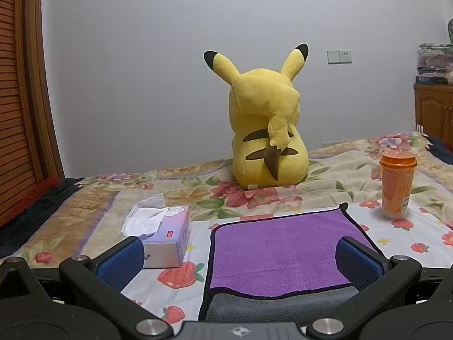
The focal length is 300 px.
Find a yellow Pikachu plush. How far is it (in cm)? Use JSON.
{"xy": [269, 150], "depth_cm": 82.6}
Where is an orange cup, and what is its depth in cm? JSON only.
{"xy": [398, 164], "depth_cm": 53.4}
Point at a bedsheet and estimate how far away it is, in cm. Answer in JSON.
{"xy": [344, 172], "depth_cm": 93.1}
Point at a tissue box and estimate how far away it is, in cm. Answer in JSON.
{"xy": [164, 247], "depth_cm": 48.4}
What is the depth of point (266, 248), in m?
0.528
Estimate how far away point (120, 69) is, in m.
1.710
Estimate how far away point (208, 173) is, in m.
1.067
